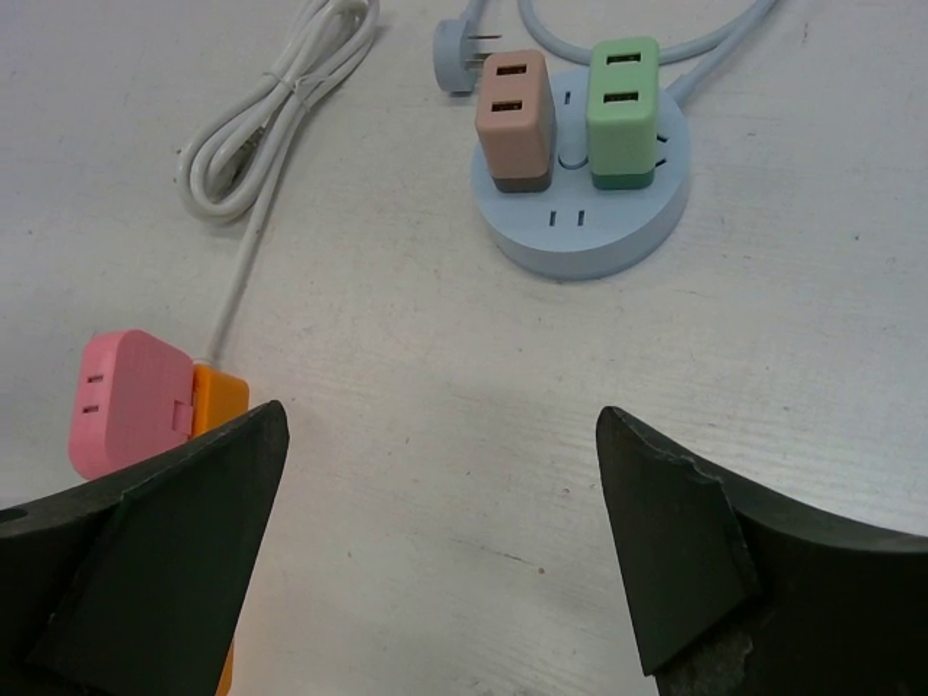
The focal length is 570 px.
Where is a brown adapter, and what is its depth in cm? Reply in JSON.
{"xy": [516, 129], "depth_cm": 22.3}
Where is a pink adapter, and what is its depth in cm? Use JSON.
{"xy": [134, 405], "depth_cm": 23.7}
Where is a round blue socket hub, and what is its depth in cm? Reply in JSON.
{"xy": [574, 231], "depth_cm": 25.0}
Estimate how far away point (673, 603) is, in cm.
9.7
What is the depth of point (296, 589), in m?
0.268
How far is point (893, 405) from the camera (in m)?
0.217
